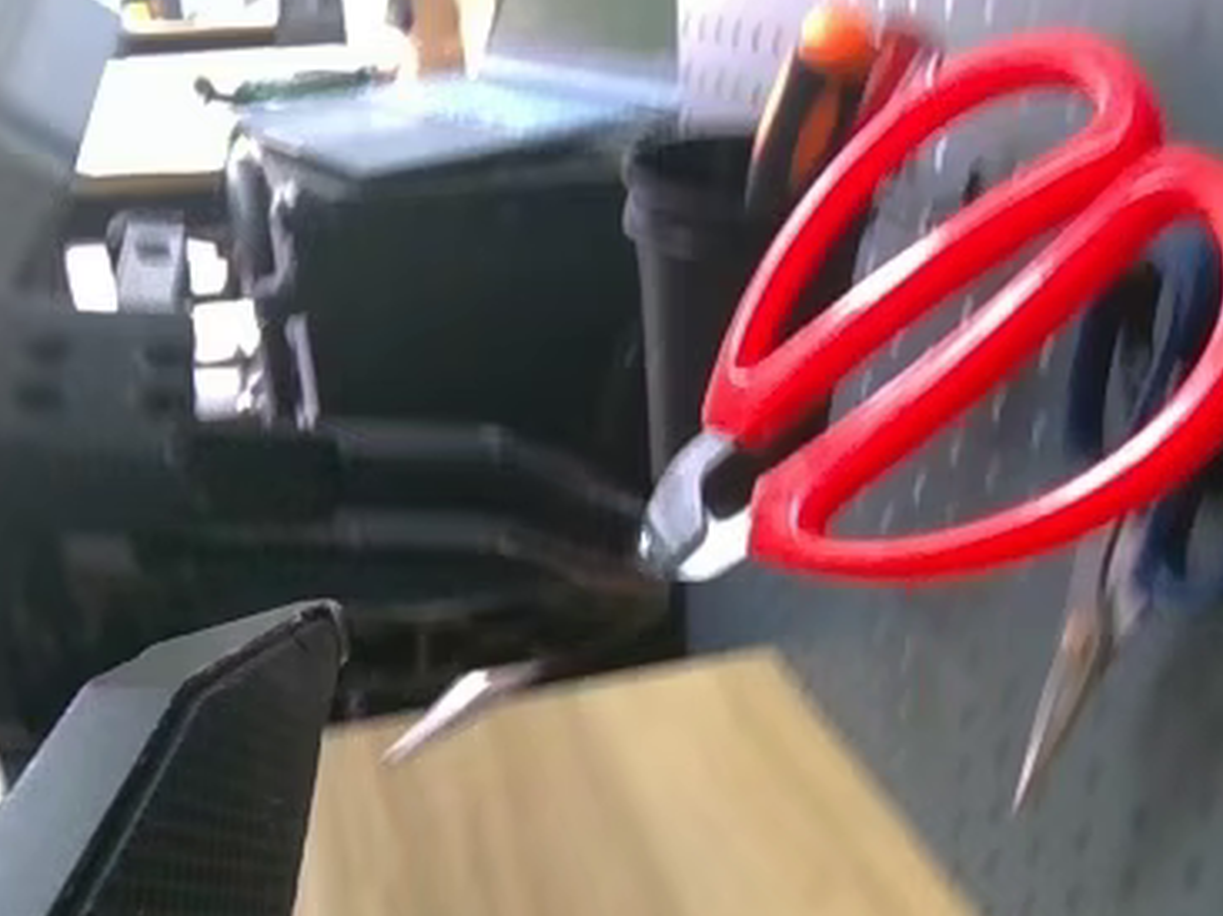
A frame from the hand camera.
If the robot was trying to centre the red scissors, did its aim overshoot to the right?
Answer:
no
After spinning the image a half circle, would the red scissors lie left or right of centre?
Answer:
left
